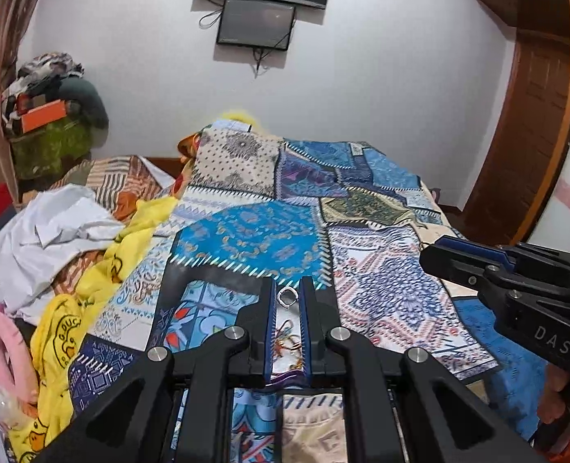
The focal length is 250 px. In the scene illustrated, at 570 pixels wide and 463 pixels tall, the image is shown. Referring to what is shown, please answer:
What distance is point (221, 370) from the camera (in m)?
0.062

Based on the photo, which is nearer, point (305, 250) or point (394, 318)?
point (394, 318)

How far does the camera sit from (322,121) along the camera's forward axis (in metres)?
1.437

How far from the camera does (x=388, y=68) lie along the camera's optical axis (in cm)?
124.1

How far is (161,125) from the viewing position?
1.297 m

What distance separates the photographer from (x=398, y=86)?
1.318 metres

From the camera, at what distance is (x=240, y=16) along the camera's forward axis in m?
0.931

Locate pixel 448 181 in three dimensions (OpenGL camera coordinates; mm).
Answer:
(1431, 429, -1837)

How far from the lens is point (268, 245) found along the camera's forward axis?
36.5 centimetres

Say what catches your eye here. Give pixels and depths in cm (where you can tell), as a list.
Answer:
- small silver ring (287, 296)
- patchwork bedspread (247, 240): 35.4 cm
- wooden door (534, 122)

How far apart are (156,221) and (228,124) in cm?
41.4

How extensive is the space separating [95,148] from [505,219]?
116.65 inches

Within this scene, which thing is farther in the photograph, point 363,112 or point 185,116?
point 363,112

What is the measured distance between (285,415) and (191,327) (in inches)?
5.01

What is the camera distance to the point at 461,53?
1.145 meters

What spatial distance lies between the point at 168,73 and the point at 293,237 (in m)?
1.350

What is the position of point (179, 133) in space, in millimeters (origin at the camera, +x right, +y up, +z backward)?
(-647, 594, -1351)

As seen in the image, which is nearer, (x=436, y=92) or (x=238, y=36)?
(x=238, y=36)
